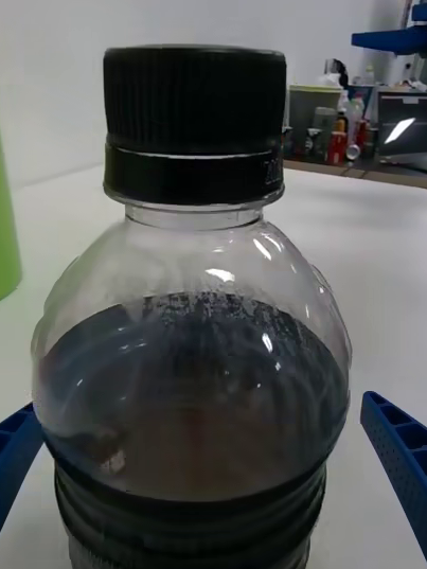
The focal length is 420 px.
distance from camera to pixel (7,363) ... 10.7 inches.
distance from camera to pixel (335,21) ... 73.9 inches.
distance from camera to pixel (10,79) ... 22.8 inches.
distance from camera to pixel (91,122) ... 29.1 inches.
distance from camera to pixel (373,279) ... 16.1 inches.
distance from camera to pixel (61,550) ... 6.6 inches.
pixel (390,173) camera depth ... 57.6 inches.
